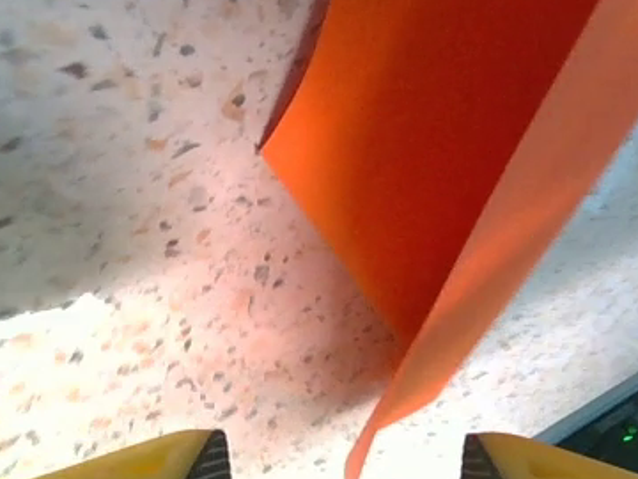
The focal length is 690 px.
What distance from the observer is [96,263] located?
98 mm

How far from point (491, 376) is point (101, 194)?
18.8 cm

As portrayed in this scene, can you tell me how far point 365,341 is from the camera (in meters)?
0.17

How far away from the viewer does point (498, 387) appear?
0.857 ft

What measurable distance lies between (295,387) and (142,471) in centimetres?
8.3

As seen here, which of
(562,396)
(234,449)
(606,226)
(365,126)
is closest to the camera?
(365,126)

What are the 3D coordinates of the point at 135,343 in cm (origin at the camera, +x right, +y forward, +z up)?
(-3.0, 11.5, -1.7)

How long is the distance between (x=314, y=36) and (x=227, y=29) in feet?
0.05

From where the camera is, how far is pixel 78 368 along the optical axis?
4.34 inches

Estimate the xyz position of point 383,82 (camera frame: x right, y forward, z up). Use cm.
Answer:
(0.9, 9.2, 2.1)

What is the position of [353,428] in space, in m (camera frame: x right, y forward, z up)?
(0.010, 0.199, -0.054)

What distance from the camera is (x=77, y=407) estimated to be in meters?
0.12

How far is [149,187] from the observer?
0.308ft

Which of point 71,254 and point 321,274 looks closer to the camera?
point 71,254

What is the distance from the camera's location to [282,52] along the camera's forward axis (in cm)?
9.2

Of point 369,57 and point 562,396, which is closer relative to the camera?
point 369,57

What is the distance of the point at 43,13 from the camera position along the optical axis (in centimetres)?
7.0

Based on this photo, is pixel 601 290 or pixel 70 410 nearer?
pixel 70 410

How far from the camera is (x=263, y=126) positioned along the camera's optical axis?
99mm

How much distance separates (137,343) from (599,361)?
28.3 cm

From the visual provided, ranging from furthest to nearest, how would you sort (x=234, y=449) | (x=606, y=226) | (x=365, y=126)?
1. (x=606, y=226)
2. (x=234, y=449)
3. (x=365, y=126)

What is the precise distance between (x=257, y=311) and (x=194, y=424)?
0.03 metres
